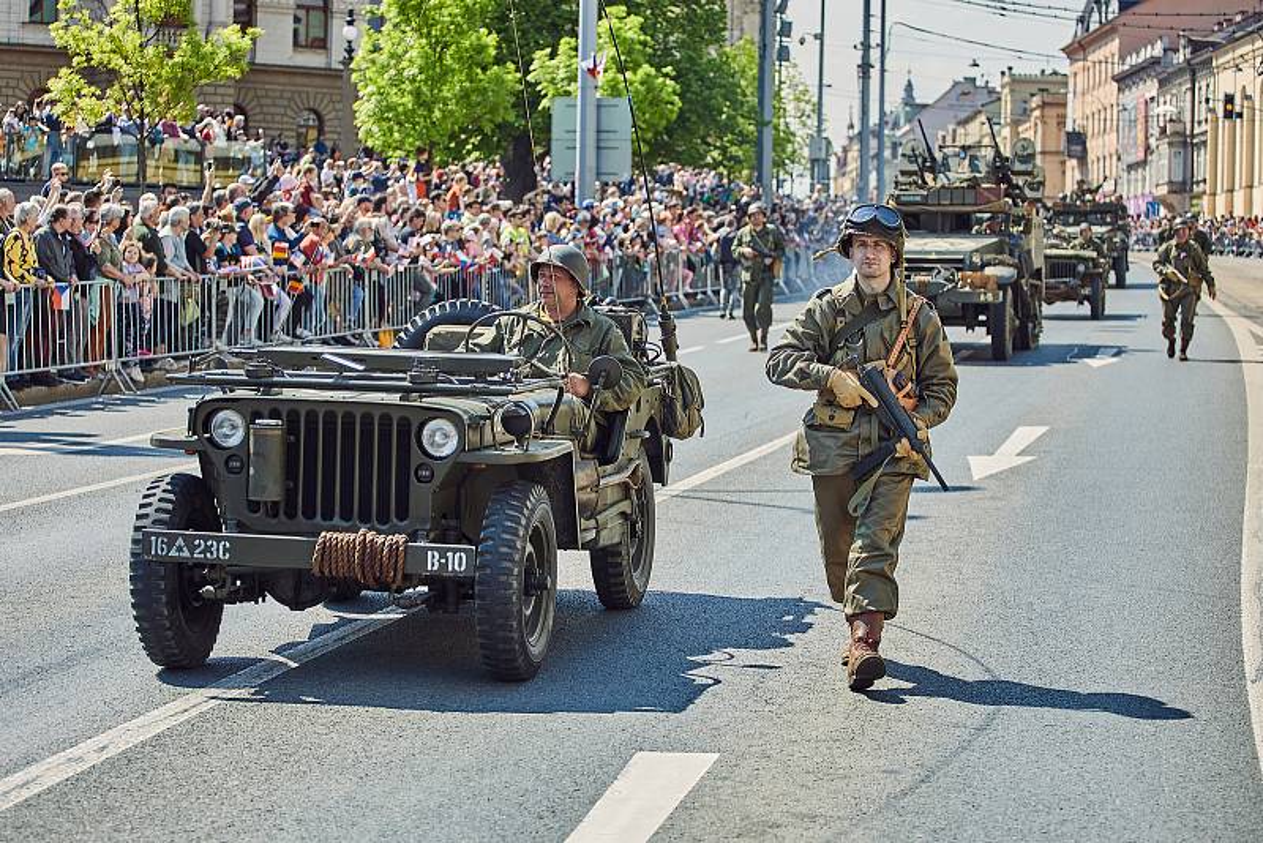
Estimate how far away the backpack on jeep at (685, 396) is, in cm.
1046.9
